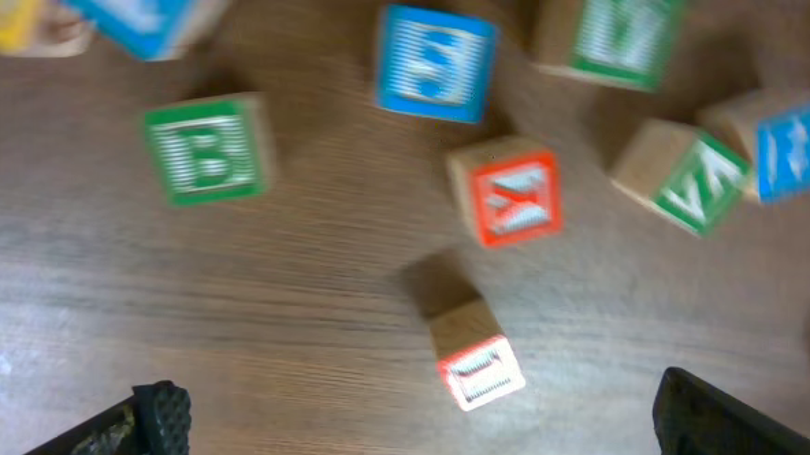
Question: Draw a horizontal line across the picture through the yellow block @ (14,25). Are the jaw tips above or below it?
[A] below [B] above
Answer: A

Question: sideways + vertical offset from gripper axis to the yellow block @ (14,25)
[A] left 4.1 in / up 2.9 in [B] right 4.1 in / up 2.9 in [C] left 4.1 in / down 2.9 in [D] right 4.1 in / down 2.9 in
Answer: A

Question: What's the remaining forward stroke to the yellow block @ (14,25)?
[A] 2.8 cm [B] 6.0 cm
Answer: B

